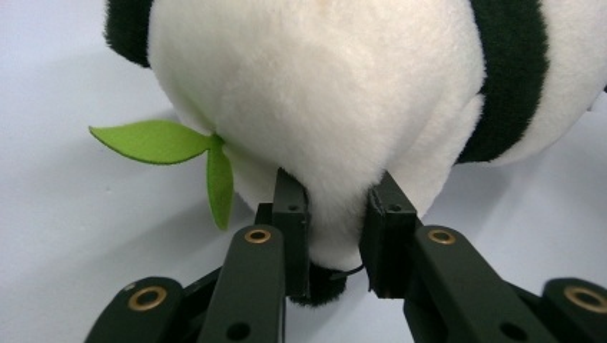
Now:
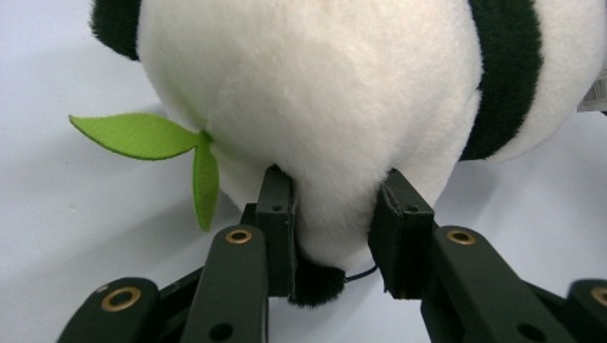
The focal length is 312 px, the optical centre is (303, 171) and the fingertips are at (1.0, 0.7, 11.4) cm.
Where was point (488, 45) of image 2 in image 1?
[491, 48]
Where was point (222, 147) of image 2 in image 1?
[233, 149]
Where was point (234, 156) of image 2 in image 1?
[245, 157]
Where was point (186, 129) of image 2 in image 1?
[199, 132]
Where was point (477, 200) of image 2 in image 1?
[486, 203]
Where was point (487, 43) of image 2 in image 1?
[490, 47]
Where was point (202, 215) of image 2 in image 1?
[218, 214]
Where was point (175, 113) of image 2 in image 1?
[187, 118]
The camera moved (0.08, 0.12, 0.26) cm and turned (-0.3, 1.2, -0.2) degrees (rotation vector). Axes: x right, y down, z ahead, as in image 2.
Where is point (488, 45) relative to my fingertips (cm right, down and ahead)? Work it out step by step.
Same point in image 1: (491, 48)
Lens distortion: small
With the camera's turn undone = (491, 48) rotated by (0.3, -1.2, 0.2) degrees = (483, 48)
Disparity in x = 483 - 488 = -5 px, too small to triangulate
Depth ≈ 11.9 cm
Right of the camera = (x - centre x) · depth / focal length = (488 - 303) · 11.9 / 312 = 7.1 cm
Down from the camera = (y - centre y) · depth / focal length = (45 - 171) · 11.9 / 312 = -4.8 cm
Offset = (right, down, depth) - fingertips = (7.1, -4.8, 11.9) - (1.0, 0.7, 11.4) = (6.1, -5.5, 0.5) cm
Is that point where the fingertips would close? no
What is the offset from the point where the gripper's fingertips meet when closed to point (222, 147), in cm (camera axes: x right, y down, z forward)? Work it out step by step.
Same point in image 1: (233, 149)
Lens distortion: small
With the camera's turn undone = (233, 149) rotated by (0.3, -1.2, 0.2) degrees = (226, 147)
Disparity in x = 226 - 222 = 4 px, too small to triangulate
Depth ≈ 10.4 cm
Right of the camera = (x - centre x) · depth / focal length = (222 - 303) · 10.4 / 312 = -2.7 cm
Down from the camera = (y - centre y) · depth / focal length = (147 - 171) · 10.4 / 312 = -0.8 cm
Offset = (right, down, depth) - fingertips = (-2.7, -0.8, 10.4) - (1.0, 0.7, 11.4) = (-3.7, -1.5, -1.0) cm
Is that point where the fingertips would close? maybe
